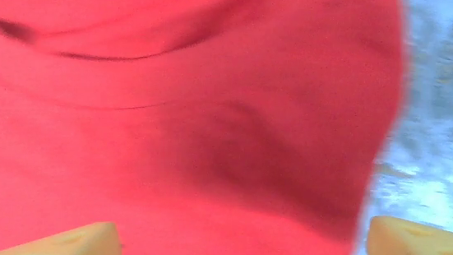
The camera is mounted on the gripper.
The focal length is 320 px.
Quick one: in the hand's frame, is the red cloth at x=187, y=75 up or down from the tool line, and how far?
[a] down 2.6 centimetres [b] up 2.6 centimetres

b

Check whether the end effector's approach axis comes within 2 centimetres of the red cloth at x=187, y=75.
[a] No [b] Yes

a

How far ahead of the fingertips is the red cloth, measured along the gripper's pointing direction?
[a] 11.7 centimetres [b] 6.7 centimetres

b

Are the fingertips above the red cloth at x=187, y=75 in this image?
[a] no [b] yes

a

